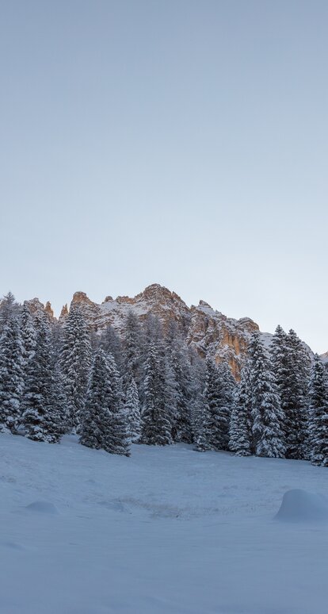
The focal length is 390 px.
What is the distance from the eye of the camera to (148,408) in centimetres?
3844

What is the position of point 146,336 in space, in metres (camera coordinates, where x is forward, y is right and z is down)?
(57.06, -2.47, 4.31)

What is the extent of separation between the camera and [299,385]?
3606 centimetres

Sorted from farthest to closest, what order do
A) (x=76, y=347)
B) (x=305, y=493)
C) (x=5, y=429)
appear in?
(x=76, y=347) → (x=5, y=429) → (x=305, y=493)

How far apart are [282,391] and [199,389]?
16.6 meters

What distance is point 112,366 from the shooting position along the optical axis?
34500 mm

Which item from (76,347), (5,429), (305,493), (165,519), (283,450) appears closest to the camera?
(305,493)

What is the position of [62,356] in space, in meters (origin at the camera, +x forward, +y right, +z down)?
(41.00, -10.61, 5.16)

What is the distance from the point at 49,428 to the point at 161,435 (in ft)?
46.0

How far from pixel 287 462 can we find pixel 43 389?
1826 centimetres

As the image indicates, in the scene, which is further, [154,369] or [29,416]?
[154,369]

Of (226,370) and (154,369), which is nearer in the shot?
(154,369)

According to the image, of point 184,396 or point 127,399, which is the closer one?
point 127,399

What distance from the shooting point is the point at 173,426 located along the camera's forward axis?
142 feet

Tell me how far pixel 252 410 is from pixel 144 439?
36.3 ft

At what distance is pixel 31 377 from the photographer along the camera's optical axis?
95.1 ft

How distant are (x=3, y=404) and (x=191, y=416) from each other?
77.8 ft

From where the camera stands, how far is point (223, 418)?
41062 mm

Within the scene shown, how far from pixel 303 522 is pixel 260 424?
27073mm

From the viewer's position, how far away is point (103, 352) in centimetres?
3272

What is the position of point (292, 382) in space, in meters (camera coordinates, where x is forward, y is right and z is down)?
(36.47, 11.93, 7.01)

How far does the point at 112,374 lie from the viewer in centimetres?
3350

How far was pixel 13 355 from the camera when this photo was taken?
30.8 metres
